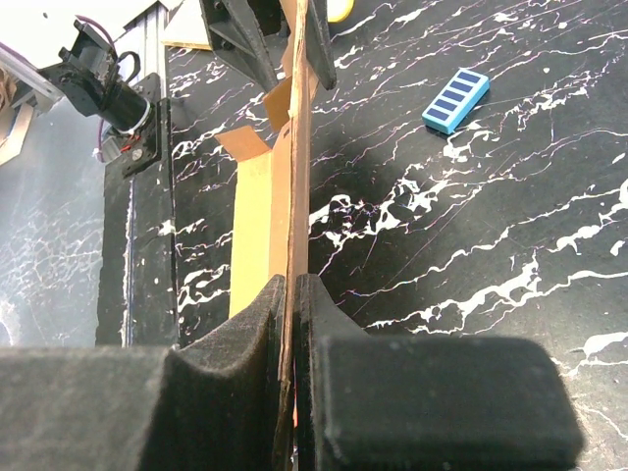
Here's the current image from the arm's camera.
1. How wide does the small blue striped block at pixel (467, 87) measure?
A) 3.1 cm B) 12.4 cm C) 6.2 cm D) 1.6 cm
A
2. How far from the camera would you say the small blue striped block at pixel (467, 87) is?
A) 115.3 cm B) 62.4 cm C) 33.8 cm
C
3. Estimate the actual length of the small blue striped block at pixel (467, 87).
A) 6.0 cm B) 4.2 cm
A
